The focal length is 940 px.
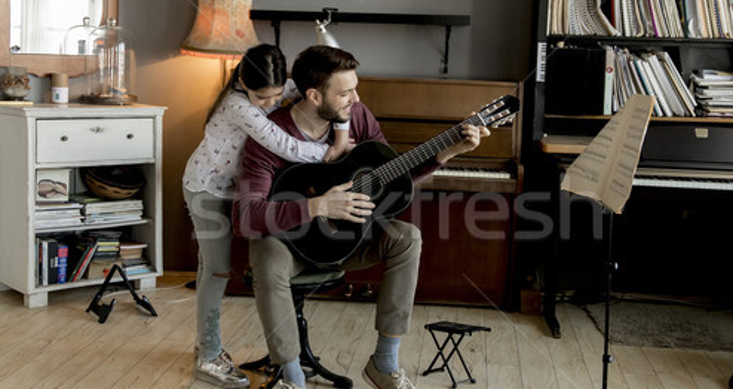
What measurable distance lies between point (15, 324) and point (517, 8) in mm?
2485

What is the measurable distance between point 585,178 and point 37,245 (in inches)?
94.8

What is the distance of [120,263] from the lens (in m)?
4.08

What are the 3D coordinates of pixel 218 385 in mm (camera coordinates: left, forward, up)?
(468, 2974, -605)

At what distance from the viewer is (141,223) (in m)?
4.12

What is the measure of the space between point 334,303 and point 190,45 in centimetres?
128

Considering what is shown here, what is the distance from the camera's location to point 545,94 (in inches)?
155

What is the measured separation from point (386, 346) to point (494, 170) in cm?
133

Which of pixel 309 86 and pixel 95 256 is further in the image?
pixel 95 256

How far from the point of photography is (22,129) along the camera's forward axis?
12.3ft

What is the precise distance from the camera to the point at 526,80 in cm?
407

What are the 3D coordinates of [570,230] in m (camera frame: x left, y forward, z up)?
(-0.94, 4.26, -0.17)

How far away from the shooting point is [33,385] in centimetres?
294

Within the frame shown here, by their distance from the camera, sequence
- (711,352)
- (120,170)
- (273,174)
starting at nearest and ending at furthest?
(273,174) → (711,352) → (120,170)

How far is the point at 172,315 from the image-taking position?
3781 millimetres

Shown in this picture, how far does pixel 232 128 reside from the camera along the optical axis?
9.56 ft

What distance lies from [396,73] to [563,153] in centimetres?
99

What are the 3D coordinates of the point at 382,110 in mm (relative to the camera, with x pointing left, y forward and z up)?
(-67, 3998, 358)

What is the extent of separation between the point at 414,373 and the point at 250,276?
26.4 inches

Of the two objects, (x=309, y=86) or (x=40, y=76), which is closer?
(x=309, y=86)

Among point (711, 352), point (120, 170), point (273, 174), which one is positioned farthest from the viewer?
point (120, 170)

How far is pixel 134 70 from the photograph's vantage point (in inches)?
173

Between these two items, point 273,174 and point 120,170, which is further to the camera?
point 120,170
